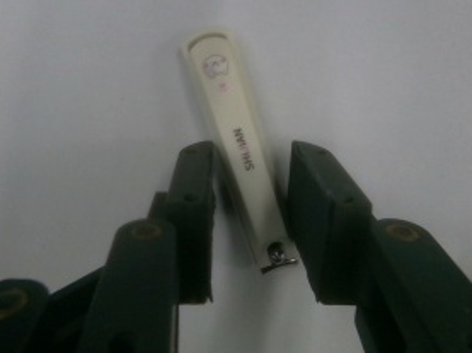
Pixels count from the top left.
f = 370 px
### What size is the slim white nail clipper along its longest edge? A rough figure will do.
around 3 inches

